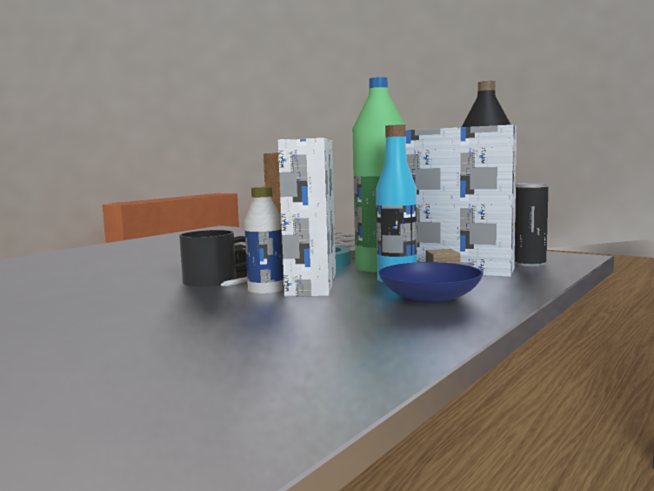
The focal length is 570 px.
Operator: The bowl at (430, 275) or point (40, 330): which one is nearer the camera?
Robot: point (40, 330)
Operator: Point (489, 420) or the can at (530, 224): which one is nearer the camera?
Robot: the can at (530, 224)
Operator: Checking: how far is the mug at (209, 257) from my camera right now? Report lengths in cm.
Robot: around 85.2 centimeters
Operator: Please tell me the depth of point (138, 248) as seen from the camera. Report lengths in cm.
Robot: around 124.8 centimeters
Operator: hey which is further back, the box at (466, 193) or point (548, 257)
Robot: point (548, 257)
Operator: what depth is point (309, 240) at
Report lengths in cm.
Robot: around 76.6 centimeters
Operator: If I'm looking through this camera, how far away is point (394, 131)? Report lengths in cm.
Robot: around 82.0 centimeters
